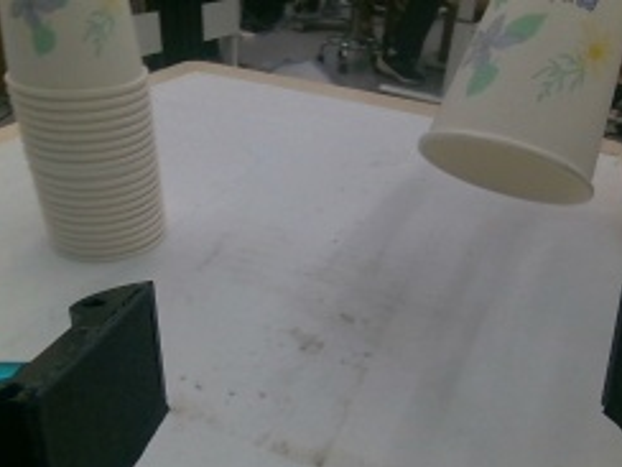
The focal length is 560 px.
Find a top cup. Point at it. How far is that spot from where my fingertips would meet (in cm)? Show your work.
Where the fingertips would meet: pixel (381, 343), depth ≈ 11.4 cm
Top cup: pixel (70, 37), depth ≈ 26.6 cm
Forward = object depth - fingertip depth = 26.6 - 11.4 = 15.2 cm
Right of the fingertips ≈ -13.7 cm
Down from the fingertips ≈ -13.8 cm
Straight-line distance = sqrt(forward^2 + right^2 + down^2) = sqrt(15.2^2 + (-13.7)^2 + (-13.8)^2) = 24.7 cm
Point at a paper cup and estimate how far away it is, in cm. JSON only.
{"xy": [511, 139], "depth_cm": 19.4}
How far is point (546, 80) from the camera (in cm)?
19.7
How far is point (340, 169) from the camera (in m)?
0.474
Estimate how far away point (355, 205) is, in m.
0.420
